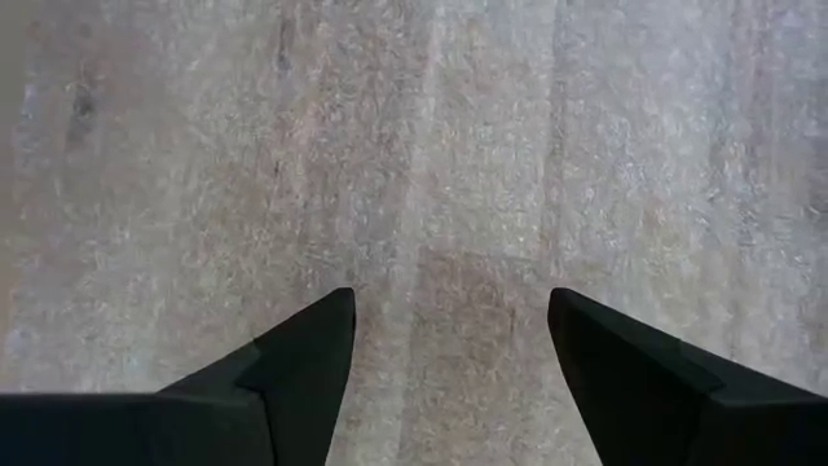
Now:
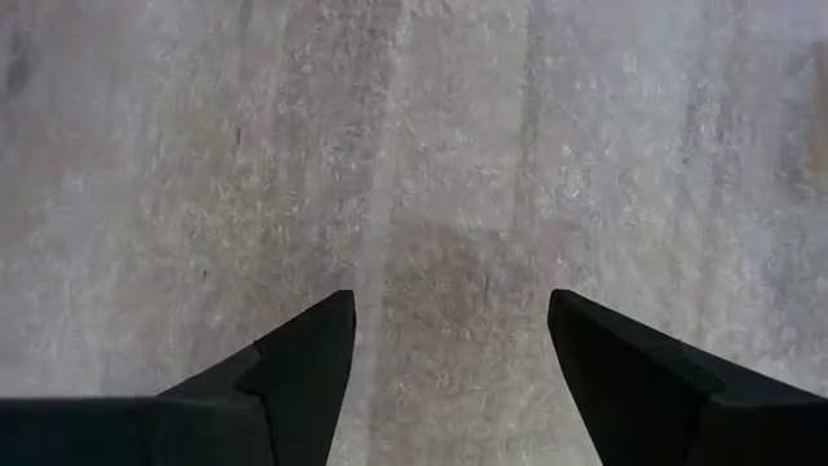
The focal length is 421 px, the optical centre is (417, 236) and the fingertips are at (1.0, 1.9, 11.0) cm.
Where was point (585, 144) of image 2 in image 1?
[608, 185]
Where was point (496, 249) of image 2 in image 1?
[519, 290]
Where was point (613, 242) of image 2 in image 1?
[639, 283]
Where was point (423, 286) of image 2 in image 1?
[447, 328]
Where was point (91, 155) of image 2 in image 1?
[137, 206]
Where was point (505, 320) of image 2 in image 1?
[529, 361]
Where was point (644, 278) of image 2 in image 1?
[671, 318]
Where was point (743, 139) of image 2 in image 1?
[770, 177]
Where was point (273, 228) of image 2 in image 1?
[304, 270]
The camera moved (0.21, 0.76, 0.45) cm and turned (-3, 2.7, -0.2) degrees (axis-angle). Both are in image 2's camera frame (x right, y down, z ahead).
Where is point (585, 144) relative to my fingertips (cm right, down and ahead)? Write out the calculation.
In image 1: (608, 185)
Lens distortion: small
Without the rotation = (608, 185) rotated by (3, -2.7, 0.2) degrees = (586, 164)
Shift in y = 164 - 144 = 20 px
Pixels from centre = 164 - 236 = -72 px
Depth = (focal length * move down - pixels from centre * move ahead) / shift = (421 * 0.76 - (-72) * 0.45) / 20 = (319.96 - (-32.4)) / 20 = 352.36 / 20 = 17.6 cm
Right of the camera = (x - centre x) * depth / focal length = (585 - 417) * 17.6 / 421 = 7.0 cm
Down from the camera = (y - centre y) * depth / focal length = (144 - 236) * 17.6 / 421 = -3.8 cm
Offset = (right, down, depth) - fingertips = (7.0, -3.8, 17.6) - (1.0, 1.9, 11.0) = (6.0, -5.7, 6.6) cm
Would closing now pinch that exact spot? no
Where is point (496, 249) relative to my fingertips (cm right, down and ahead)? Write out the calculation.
In image 1: (519, 290)
Lens distortion: small
Without the rotation = (519, 290) rotated by (3, -2.7, 0.2) degrees = (498, 268)
Shift in y = 268 - 249 = 19 px
Pixels from centre = 268 - 236 = 32 px
Depth = (focal length * move down - pixels from centre * move ahead) / shift = (421 * 0.76 - 32 * 0.45) / 19 = (319.96 - 14.4) / 19 = 305.56 / 19 = 16.1 cm
Right of the camera = (x - centre x) * depth / focal length = (496 - 417) * 16.1 / 421 = 3.0 cm
Down from the camera = (y - centre y) * depth / focal length = (249 - 236) * 16.1 / 421 = 0.5 cm
Offset = (right, down, depth) - fingertips = (3.0, 0.5, 16.1) - (1.0, 1.9, 11.0) = (2.0, -1.4, 5.1) cm
Would closing now pinch that exact spot? no
